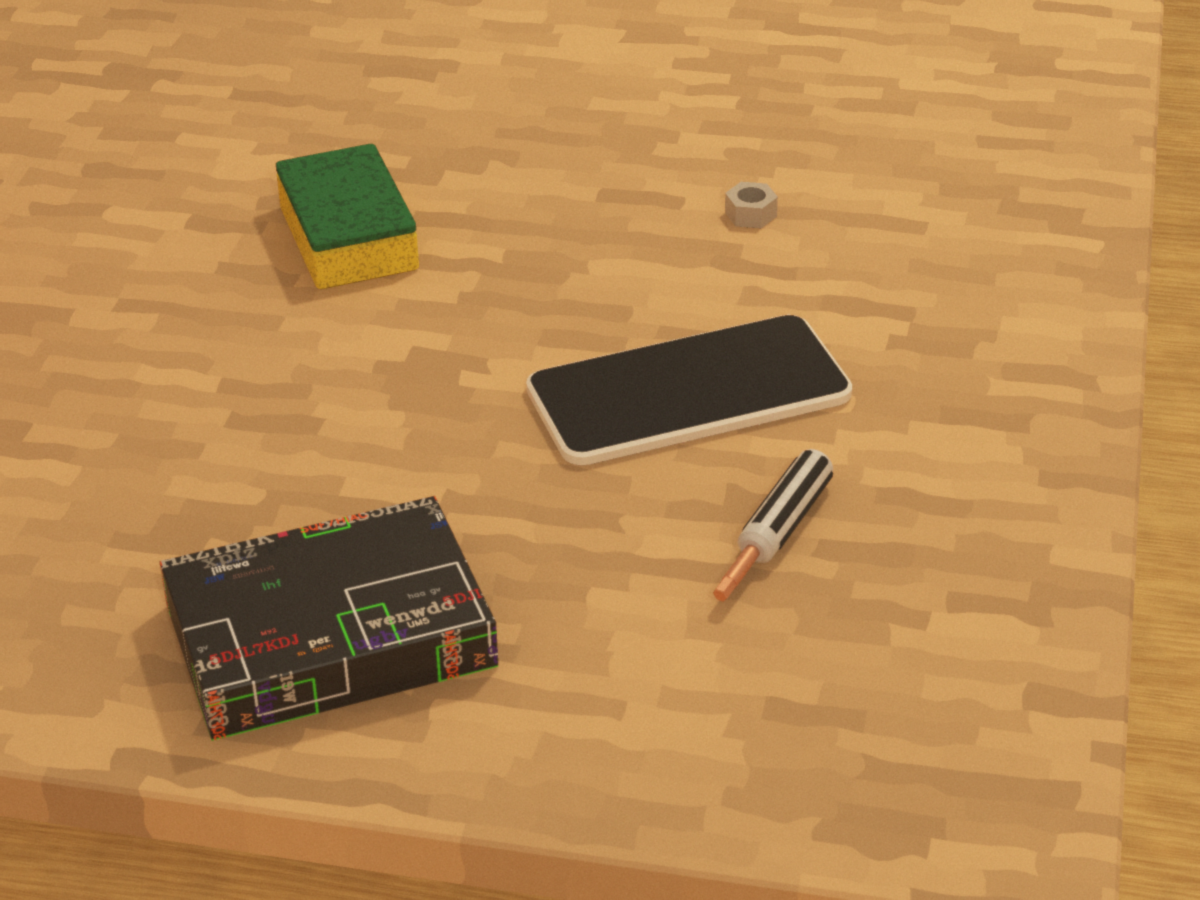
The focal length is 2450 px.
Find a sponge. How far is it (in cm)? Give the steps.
Location: (347, 216)
Endpoints: (289, 227), (405, 203)
Span in pixels = √((405 - 289)² + (227 - 203)²) = 118 px
True span ≈ 6.6 cm
Depth = focal length × true span / span in pixels = 2450 × 6.6 / 118 = 137.0 cm
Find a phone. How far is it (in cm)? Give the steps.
Location: (686, 389)
Endpoints: (543, 422), (832, 356)
Span in pixels = √((832 - 543)² + (422 - 356)²) = 296 px
True span ≈ 15.7 cm
Depth = focal length × true span / span in pixels = 2450 × 15.7 / 296 = 129.9 cm
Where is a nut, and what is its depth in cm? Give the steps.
Location: (751, 204)
Endpoints: (725, 205), (777, 205)
Span in pixels = 777 - 725 = 52 px
True span ≈ 2.9 cm
Depth = focal length × true span / span in pixels = 2450 × 2.9 / 52 = 136.6 cm
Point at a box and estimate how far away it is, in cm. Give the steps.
Location: (327, 616)
Endpoints: (182, 651), (473, 576)
Span in pixels = √((473 - 182)² + (651 - 576)²) = 301 px
True span ≈ 13.3 cm
Depth = focal length × true span / span in pixels = 2450 × 13.3 / 301 = 108.3 cm
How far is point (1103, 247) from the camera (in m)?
1.355
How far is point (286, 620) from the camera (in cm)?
108.6
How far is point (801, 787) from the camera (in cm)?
104.3
